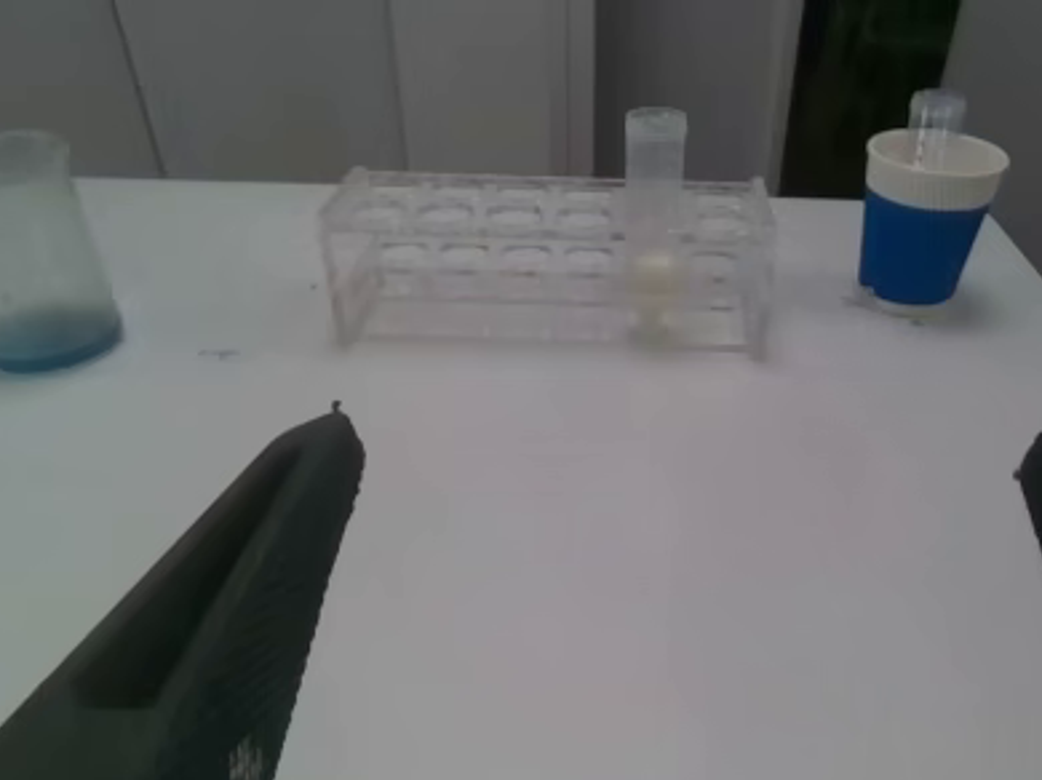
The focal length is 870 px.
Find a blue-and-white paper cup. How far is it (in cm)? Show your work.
Pixel: (925, 204)
Opposite edges: (865, 216), (979, 227)
Apparent span = sqrt((979 - 865)^2 + (227 - 216)^2) = 115 px
True span: about 6.4 cm
Depth = focal length * true span / apparent span = 870 * 6.4 / 115 = 48.4 cm
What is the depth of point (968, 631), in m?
0.331
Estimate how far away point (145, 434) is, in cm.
41.8
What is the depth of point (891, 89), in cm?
252.2
